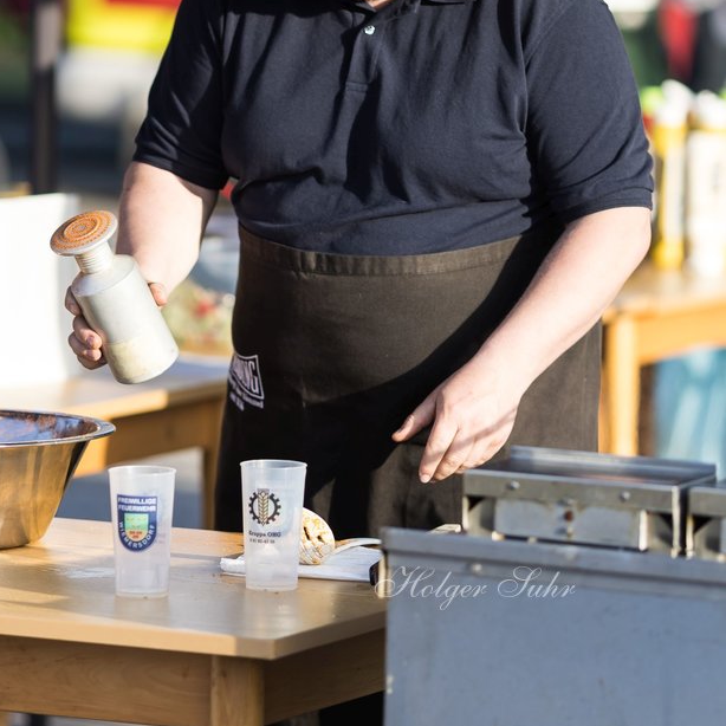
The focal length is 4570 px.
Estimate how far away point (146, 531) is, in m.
5.539
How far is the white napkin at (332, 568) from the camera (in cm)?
581.6
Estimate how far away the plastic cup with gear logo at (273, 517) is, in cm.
560.9
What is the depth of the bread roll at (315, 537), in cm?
588.7
